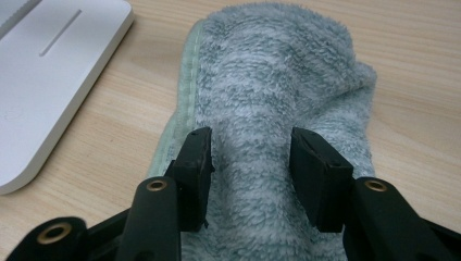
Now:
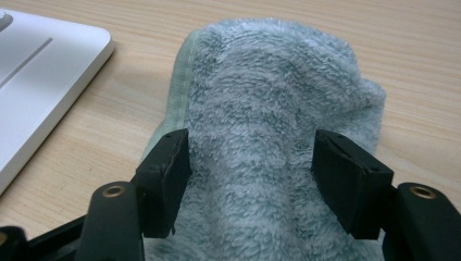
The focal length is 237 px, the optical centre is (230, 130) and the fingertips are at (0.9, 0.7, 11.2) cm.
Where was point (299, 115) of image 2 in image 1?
[297, 97]
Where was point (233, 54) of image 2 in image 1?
[235, 40]
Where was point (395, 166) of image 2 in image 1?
[391, 140]
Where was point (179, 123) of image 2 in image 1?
[190, 108]
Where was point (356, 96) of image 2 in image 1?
[351, 79]
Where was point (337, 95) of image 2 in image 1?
[333, 77]
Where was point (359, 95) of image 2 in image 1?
[354, 78]
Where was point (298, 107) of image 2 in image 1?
[296, 88]
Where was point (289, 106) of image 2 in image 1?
[289, 87]
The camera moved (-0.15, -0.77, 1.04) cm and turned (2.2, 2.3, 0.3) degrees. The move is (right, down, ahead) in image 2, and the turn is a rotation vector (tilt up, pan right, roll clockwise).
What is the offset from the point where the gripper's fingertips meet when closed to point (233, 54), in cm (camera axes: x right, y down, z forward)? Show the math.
Same point in image 1: (235, 40)
Lens distortion: small
Without the rotation = (235, 40) rotated by (-2.2, -2.3, -0.3) degrees = (225, 50)
Shift in x = 225 - 233 = -8 px, too small to triangulate
Estimated depth ~ 10.1 cm
Right of the camera = (x - centre x) * depth / focal length = (233 - 230) * 10.1 / 237 = 0.1 cm
Down from the camera = (y - centre y) * depth / focal length = (54 - 130) * 10.1 / 237 = -3.2 cm
From the fingertips = (right, down, depth) - fingertips = (0.1, -3.2, 10.1) - (0.9, 0.7, 11.2) = (-0.8, -3.9, -1.1) cm
If I closed now, would that point be between the fingertips? no
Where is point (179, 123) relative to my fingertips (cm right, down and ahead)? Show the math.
Same point in image 1: (190, 108)
Lens distortion: small
Without the rotation = (190, 108) rotated by (-2.2, -2.3, -0.3) degrees = (180, 117)
Shift in y = 117 - 123 = -6 px, too small to triangulate
Estimated depth ~ 11.2 cm
Right of the camera = (x - centre x) * depth / focal length = (179 - 230) * 11.2 / 237 = -2.4 cm
Down from the camera = (y - centre y) * depth / focal length = (123 - 130) * 11.2 / 237 = -0.3 cm
From the fingertips = (right, down, depth) - fingertips = (-2.4, -0.3, 11.2) - (0.9, 0.7, 11.2) = (-3.3, -1.0, 0.0) cm
If I closed now, would that point be between the fingertips? maybe
